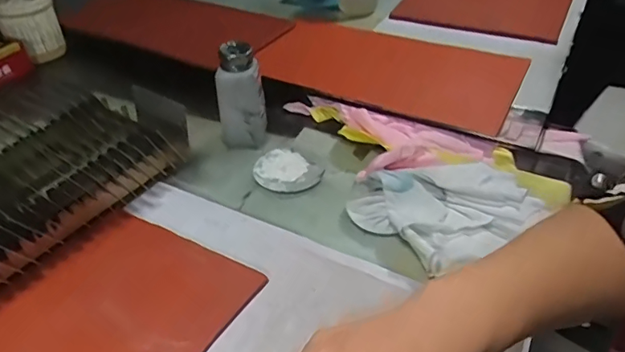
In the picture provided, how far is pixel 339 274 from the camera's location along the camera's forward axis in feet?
1.560

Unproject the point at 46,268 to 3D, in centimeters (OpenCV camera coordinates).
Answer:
(-25.8, 9.0, 48.3)

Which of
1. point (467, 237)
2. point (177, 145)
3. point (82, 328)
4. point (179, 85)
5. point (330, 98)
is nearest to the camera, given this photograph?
point (82, 328)

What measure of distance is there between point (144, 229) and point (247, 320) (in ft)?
0.542

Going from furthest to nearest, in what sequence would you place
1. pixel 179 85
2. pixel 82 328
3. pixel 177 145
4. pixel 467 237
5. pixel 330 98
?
pixel 179 85 > pixel 330 98 > pixel 177 145 > pixel 467 237 > pixel 82 328

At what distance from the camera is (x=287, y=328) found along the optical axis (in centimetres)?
43.2

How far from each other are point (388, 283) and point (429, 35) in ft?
1.679

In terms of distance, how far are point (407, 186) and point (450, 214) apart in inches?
2.02

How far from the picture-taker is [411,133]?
0.640m

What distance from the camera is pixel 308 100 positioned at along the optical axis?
2.401ft

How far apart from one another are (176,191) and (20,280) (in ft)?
0.591

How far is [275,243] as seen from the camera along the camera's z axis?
509 millimetres

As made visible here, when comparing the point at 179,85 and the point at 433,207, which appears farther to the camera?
the point at 179,85

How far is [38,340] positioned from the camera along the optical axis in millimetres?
420

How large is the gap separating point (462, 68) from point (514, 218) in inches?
16.29

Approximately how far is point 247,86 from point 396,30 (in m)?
0.367

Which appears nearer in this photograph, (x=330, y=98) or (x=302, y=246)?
(x=302, y=246)

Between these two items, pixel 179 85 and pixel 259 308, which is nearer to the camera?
pixel 259 308

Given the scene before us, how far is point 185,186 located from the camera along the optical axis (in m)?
0.590

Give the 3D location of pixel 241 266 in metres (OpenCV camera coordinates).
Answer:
(-0.069, 0.088, 0.482)

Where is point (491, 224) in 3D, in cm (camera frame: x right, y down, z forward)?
(17.9, 4.9, 49.8)

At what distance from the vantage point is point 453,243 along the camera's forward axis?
18.57 inches

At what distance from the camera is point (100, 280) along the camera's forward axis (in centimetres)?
46.9
